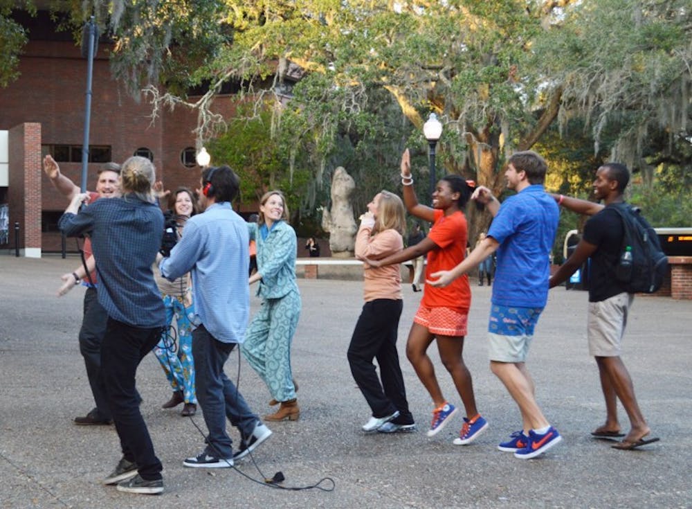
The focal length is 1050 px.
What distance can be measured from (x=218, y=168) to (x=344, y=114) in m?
23.7

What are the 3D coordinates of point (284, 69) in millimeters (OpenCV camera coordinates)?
(-1930, -5823, 33125)

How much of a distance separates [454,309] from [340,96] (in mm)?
23637

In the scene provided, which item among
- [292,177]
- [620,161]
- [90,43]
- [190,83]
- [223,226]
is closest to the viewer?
[223,226]

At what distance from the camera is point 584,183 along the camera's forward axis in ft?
132

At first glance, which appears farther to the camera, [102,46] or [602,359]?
[102,46]

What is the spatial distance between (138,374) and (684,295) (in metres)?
18.0

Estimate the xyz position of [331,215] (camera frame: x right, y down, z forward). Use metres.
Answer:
(-0.48, -1.31, 35.53)

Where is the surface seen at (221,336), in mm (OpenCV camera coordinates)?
(-731, 482, 6152)

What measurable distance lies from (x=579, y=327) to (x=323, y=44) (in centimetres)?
1627

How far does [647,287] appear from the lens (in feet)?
23.0

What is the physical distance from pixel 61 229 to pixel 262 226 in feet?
7.94

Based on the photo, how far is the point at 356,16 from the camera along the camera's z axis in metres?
31.0

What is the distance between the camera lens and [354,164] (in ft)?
153

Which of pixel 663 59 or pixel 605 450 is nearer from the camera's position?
pixel 605 450

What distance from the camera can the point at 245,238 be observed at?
6.39 meters

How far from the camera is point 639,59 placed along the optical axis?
25.8 meters

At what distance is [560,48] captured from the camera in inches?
1062

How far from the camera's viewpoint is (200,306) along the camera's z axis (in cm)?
618

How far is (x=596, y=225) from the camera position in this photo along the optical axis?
705 centimetres

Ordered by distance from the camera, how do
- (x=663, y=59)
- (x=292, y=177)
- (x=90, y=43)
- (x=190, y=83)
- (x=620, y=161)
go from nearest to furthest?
(x=90, y=43)
(x=190, y=83)
(x=663, y=59)
(x=620, y=161)
(x=292, y=177)

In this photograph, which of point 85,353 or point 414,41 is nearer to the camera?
point 85,353

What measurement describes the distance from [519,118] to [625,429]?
22886 millimetres
